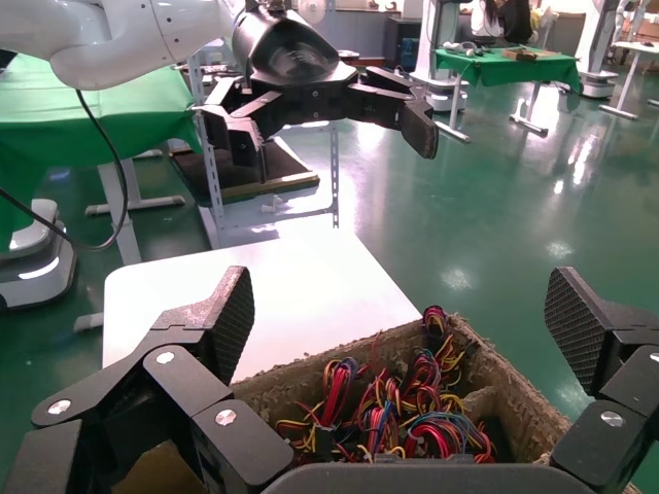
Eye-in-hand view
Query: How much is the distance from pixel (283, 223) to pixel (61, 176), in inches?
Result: As the crow flies, pixel (283, 223) to pixel (61, 176) is 79.8 in.
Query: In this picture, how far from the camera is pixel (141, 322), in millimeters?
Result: The camera is separated from pixel (141, 322) by 873 mm.
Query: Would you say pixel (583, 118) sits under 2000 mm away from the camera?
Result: No
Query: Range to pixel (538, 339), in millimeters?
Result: Relative to the camera, pixel (538, 339) sits at a depth of 1720 mm.
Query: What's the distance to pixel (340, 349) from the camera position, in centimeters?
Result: The distance from the camera to pixel (340, 349) is 44.7 cm.
